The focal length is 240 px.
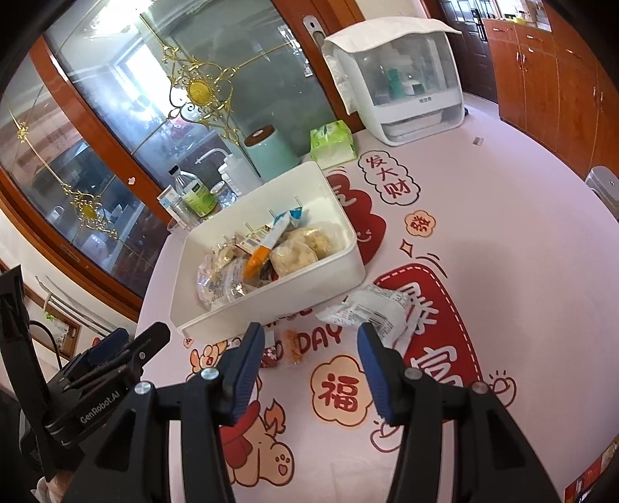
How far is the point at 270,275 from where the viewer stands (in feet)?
1.210

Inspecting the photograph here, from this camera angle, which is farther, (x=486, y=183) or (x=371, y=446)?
(x=486, y=183)

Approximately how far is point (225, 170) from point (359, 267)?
0.468 meters

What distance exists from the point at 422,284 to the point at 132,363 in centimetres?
31.5

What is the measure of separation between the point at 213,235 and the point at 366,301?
0.380 meters

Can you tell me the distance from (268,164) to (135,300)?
1153mm

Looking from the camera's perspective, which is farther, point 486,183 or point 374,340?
point 486,183

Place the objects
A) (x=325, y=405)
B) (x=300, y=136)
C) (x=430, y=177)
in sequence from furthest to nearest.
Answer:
(x=300, y=136), (x=430, y=177), (x=325, y=405)

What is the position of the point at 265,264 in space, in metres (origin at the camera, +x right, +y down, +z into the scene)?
(-0.073, -0.004, 0.379)

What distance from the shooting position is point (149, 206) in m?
0.666

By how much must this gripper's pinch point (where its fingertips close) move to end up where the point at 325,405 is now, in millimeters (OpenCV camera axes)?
(17, 131, 121)

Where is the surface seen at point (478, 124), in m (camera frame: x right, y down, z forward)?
(0.433, -0.368, 0.411)

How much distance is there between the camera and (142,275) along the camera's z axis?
1212 mm

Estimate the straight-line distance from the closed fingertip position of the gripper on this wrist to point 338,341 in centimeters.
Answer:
17.8

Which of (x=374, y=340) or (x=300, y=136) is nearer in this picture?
(x=374, y=340)

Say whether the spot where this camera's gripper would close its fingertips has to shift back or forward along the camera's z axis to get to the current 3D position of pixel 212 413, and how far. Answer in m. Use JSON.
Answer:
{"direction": "back", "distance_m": 0.069}

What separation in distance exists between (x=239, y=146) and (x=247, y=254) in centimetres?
39.9

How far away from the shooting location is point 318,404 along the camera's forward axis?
0.834 feet

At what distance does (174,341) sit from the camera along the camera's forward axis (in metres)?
0.431

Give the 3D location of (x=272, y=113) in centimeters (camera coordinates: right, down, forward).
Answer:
(-10.8, -43.2, 56.5)

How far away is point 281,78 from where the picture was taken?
1.595 ft

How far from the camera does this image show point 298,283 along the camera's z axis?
282mm

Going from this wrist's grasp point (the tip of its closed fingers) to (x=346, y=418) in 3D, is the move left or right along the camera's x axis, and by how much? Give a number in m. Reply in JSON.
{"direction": "right", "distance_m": 0.041}

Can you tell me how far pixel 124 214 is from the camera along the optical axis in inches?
53.04

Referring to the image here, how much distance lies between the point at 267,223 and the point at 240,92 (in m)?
0.394

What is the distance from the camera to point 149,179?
604 millimetres

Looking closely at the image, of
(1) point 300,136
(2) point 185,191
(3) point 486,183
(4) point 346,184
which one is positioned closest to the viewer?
(3) point 486,183
